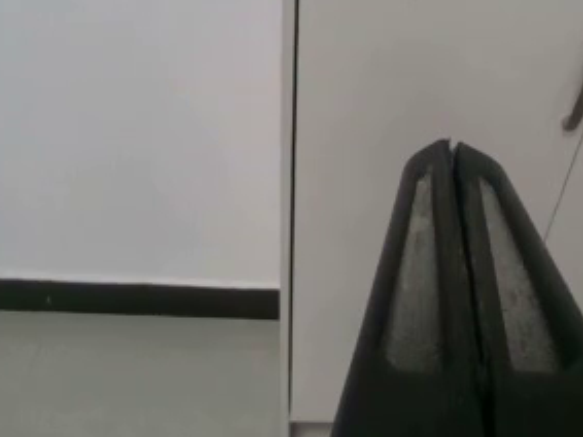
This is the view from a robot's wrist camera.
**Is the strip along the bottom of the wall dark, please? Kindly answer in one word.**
Yes

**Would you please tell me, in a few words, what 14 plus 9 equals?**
It equals 23.

**What's the front-to-back distance from the cabinet seen at <431, 42> to pixel <124, 341>, relative to the camera? Answer in inches. No need to be exact.**
Around 29 inches deeper.

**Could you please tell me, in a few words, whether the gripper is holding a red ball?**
No, it isn't.

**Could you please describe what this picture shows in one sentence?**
A dark two-fingered gripper with grey inset panels is in front of a pale cabinet, beside a plain white wall with a dark baseboard and a greyish floor.

